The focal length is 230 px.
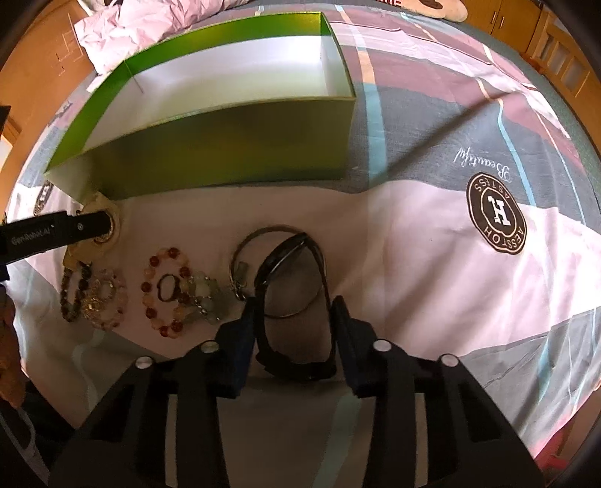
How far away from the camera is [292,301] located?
0.137 meters

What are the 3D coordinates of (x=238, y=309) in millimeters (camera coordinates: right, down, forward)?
(-36, 40, 136)

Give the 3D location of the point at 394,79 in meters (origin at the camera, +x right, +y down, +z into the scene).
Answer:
(0.119, -0.201, 0.209)

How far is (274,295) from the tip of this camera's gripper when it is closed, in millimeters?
18

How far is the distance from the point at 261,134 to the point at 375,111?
0.443 ft

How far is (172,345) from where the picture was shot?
0.129 metres

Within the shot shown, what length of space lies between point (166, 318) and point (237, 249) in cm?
7.1

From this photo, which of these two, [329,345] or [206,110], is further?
[329,345]

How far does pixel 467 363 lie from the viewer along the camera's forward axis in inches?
4.39

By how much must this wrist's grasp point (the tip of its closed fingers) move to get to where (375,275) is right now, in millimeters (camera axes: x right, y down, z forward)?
(48, -17, 9)

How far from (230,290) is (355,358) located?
0.305 ft

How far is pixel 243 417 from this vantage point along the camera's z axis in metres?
0.113

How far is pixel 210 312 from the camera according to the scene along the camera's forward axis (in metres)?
0.135

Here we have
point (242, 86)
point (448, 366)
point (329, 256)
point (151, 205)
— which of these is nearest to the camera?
point (448, 366)

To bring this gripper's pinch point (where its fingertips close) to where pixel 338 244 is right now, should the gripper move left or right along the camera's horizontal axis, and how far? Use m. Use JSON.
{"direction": "right", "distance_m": 0.025}

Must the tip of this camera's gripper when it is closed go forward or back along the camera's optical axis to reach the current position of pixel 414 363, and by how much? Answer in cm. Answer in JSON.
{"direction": "back", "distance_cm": 5.9}

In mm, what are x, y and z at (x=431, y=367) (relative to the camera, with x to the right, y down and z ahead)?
(50, 46, 67)

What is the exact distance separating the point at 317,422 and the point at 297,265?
101 millimetres

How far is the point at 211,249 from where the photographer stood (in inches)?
5.90

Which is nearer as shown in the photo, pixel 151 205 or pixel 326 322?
pixel 326 322

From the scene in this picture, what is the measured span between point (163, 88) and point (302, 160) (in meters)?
0.271

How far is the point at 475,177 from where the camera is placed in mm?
160

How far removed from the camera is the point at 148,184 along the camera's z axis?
16.0 cm

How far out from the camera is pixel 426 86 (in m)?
0.205

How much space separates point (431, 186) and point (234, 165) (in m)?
0.144

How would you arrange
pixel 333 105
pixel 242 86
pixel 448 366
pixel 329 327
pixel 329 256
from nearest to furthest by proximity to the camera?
1. pixel 448 366
2. pixel 333 105
3. pixel 329 327
4. pixel 329 256
5. pixel 242 86

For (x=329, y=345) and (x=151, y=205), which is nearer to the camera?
(x=329, y=345)
